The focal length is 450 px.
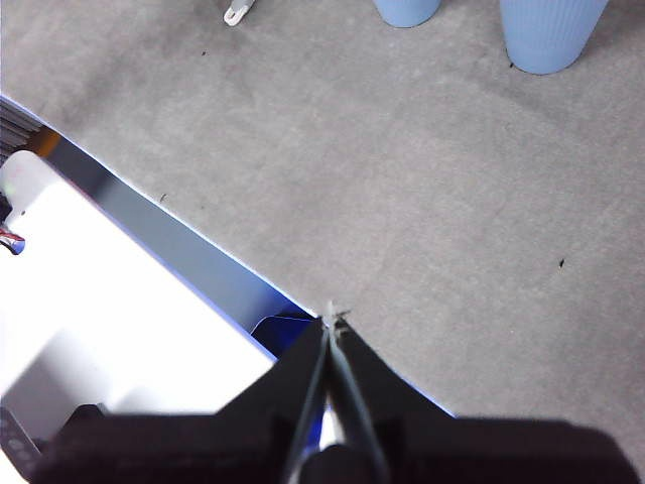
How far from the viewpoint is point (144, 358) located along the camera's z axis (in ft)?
1.327

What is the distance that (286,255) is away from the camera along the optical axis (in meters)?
0.384

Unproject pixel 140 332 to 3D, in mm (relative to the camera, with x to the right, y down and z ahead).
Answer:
(-172, 83, 413)

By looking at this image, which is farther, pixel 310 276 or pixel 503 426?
pixel 310 276

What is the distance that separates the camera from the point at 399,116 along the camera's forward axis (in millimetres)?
385

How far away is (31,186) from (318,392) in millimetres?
539

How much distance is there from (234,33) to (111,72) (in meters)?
0.153

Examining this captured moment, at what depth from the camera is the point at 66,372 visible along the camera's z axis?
0.428 meters

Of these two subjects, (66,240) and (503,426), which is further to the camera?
(66,240)

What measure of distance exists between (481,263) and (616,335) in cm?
9.5

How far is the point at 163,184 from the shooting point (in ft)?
1.459

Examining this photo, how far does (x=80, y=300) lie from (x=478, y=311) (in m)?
0.368

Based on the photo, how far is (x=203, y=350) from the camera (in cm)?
38.9

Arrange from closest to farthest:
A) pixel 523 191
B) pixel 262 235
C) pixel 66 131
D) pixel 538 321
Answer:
pixel 538 321, pixel 523 191, pixel 262 235, pixel 66 131

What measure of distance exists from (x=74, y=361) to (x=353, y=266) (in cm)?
28.2

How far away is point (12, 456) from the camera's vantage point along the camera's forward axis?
0.271 metres

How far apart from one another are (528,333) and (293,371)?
268mm

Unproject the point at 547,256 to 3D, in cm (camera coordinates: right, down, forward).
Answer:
(15.2, 1.1, 32.1)

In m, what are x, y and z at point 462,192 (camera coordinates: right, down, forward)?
(0.102, -0.037, 0.352)

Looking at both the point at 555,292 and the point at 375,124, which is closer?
the point at 555,292

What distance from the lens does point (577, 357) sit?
299 millimetres

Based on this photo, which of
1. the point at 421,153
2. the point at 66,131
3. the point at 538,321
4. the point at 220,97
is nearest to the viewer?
the point at 538,321

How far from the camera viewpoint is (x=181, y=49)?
1.587ft
